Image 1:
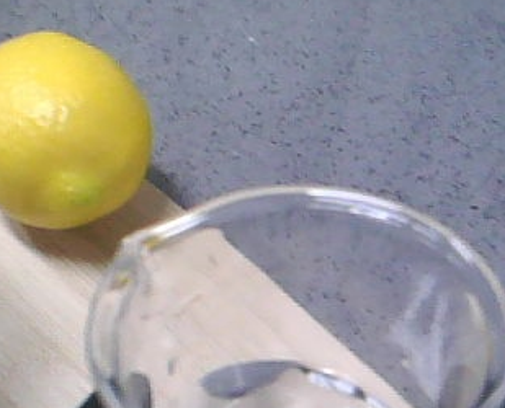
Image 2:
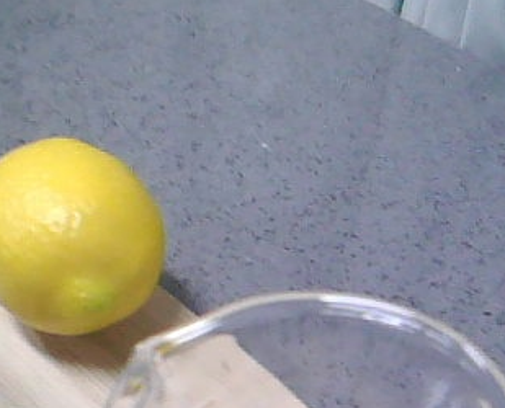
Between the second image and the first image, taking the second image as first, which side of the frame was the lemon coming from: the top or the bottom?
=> the bottom
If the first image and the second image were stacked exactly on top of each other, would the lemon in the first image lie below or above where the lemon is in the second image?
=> above
